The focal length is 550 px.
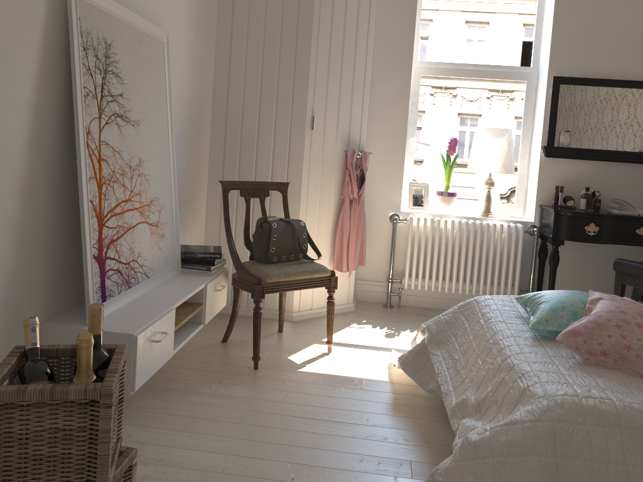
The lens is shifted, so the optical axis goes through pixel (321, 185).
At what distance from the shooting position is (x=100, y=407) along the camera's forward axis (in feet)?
4.02

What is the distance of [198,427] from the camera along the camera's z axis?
2.13m

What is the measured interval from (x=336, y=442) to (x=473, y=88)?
9.65 ft

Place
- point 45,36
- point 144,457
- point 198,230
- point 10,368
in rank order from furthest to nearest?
1. point 198,230
2. point 144,457
3. point 45,36
4. point 10,368

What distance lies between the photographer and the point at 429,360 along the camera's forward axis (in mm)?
2490

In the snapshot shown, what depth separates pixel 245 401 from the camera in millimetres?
2368

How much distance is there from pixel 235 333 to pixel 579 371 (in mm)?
2064

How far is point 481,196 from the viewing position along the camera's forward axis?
4.25 meters

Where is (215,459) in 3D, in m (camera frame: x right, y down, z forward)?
(-0.37, 0.95, 1.92)

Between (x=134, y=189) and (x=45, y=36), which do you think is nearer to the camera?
(x=45, y=36)

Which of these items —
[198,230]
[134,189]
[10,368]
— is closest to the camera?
[10,368]

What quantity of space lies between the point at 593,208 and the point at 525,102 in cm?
93

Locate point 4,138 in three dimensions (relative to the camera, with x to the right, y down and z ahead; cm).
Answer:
(-92, -14, 161)

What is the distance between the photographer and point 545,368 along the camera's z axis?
1.61 metres

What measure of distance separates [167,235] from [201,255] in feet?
0.77

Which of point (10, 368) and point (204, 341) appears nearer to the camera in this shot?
point (10, 368)

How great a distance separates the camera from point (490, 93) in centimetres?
421

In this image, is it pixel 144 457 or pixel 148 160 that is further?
pixel 148 160

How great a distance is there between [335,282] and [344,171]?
3.04 feet

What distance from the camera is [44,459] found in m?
1.22

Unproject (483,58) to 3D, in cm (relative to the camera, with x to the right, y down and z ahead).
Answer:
(124, -97, 423)

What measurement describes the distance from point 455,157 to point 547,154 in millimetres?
629

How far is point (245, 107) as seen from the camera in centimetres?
350
